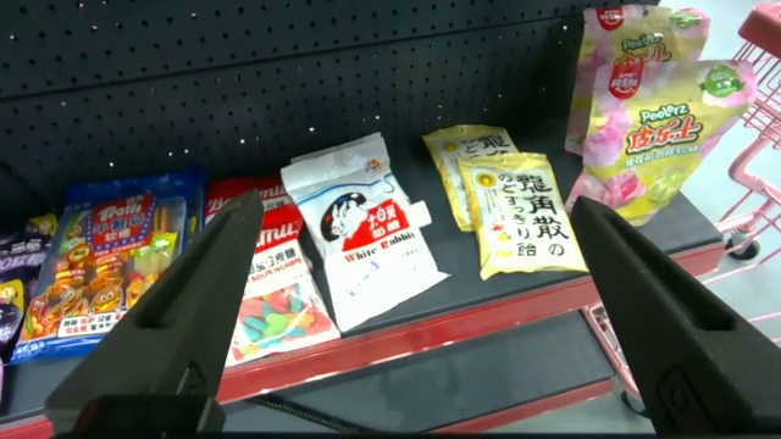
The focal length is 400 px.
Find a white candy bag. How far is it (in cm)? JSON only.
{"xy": [343, 188], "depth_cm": 50.0}
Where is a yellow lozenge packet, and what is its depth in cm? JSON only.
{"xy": [527, 242], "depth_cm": 48.6}
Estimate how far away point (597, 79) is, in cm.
42.3
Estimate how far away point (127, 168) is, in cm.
53.0
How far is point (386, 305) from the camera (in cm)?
45.5
